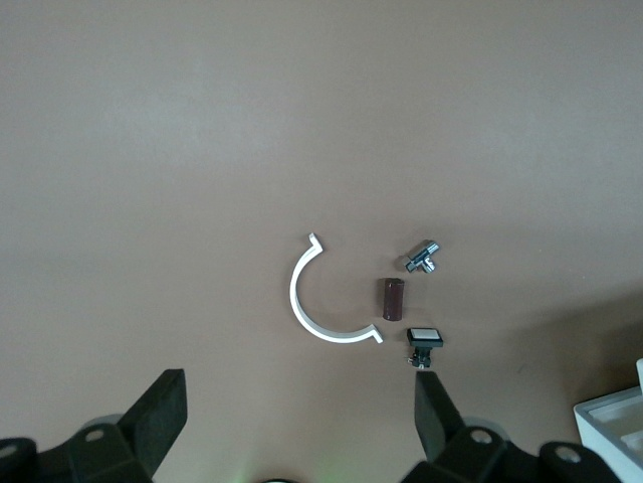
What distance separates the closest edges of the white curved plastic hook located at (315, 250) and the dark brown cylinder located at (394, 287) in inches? About 0.8 inches.
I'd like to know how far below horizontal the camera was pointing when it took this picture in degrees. About 79 degrees.
